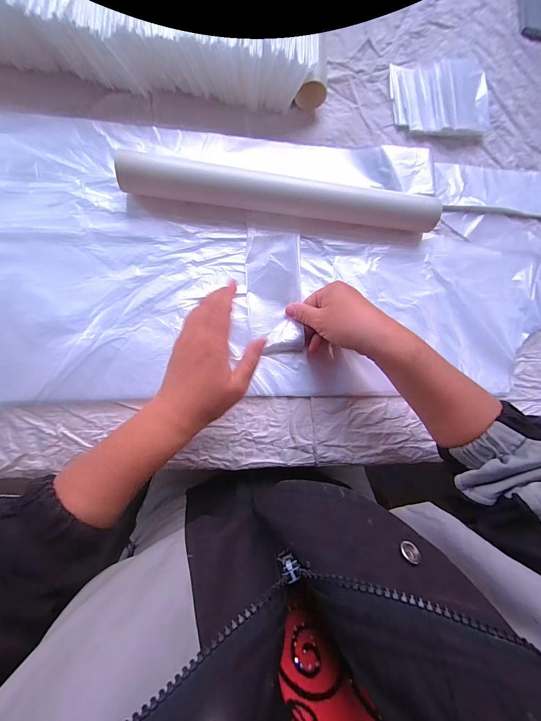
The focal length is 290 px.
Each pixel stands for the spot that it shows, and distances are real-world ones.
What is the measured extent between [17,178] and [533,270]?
2.050 feet

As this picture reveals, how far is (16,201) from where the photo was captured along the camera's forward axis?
1.010ft

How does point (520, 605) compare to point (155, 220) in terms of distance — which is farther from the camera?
point (155, 220)

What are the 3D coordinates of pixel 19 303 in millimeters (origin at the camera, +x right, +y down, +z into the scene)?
(-258, -59, 303)

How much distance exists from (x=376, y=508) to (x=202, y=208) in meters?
0.341

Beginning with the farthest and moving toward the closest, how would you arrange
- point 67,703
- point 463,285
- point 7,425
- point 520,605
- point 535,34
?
1. point 535,34
2. point 463,285
3. point 7,425
4. point 520,605
5. point 67,703

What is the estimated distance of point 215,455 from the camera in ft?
1.081

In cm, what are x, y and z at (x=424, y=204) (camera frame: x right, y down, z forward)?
(18.0, -18.2, 34.4)

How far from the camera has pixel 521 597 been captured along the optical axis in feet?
0.537

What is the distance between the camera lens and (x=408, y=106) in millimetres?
385

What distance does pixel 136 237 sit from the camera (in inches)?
12.86

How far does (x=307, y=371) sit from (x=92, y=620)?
0.868 ft

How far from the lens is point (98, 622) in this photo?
169 millimetres

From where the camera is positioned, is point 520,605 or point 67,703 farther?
point 520,605

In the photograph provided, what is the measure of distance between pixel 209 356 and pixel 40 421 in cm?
20.1

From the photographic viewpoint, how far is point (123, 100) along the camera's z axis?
341 millimetres

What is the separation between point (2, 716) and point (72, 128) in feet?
1.535

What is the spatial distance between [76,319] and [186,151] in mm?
227

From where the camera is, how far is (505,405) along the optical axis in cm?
27.0

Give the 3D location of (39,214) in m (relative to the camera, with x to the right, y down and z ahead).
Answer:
(-0.245, -0.155, 0.311)

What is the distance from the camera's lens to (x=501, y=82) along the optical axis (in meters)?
0.424

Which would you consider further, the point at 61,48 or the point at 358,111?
the point at 358,111

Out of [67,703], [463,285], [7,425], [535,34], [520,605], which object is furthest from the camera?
[535,34]
